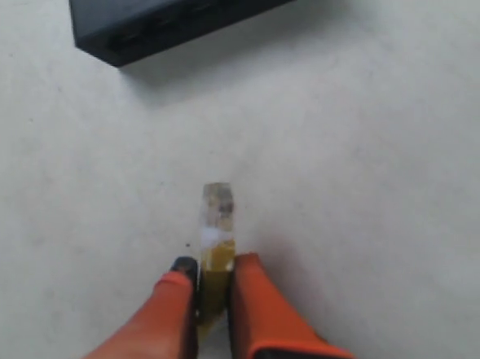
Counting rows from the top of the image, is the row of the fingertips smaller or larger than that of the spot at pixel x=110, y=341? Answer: smaller
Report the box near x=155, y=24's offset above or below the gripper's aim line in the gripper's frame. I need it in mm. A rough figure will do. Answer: 73 millimeters up
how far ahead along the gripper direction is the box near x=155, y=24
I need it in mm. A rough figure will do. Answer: 43 millimeters
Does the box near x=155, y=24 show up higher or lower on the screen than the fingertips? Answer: higher
